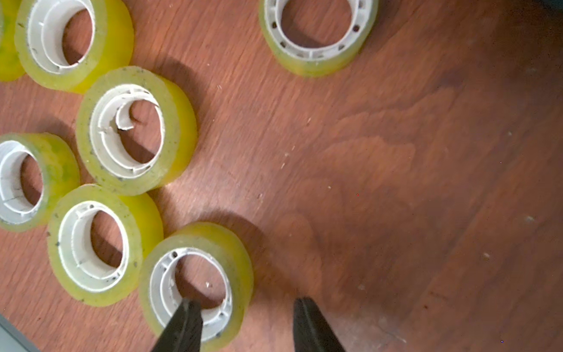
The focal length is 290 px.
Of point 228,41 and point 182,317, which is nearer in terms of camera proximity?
point 182,317

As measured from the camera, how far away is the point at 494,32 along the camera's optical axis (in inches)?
4.21

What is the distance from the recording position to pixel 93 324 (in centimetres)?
14.1

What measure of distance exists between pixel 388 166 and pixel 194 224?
84 millimetres

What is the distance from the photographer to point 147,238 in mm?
118

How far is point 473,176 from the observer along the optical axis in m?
0.114

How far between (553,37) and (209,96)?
0.411ft

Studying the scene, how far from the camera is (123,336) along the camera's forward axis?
0.139 meters

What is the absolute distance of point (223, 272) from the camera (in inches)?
4.43

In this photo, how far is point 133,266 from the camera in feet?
0.380

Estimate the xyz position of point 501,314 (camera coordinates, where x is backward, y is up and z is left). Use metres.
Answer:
(-0.120, -0.047, -0.081)

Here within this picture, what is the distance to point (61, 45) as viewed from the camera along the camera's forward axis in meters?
0.124

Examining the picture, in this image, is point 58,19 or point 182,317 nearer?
point 182,317

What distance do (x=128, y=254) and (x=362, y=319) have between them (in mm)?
99

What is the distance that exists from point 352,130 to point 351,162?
0.039 feet

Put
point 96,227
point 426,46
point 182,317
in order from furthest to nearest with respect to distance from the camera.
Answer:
point 96,227 > point 426,46 > point 182,317

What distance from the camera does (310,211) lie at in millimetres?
122

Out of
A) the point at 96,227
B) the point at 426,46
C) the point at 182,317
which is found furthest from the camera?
the point at 96,227

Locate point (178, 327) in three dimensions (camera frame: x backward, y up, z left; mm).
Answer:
(-80, -39, 29)

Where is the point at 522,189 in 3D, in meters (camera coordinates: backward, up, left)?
(-0.113, -0.004, -0.085)

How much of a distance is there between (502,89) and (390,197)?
0.172 feet

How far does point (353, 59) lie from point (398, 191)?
0.051 meters
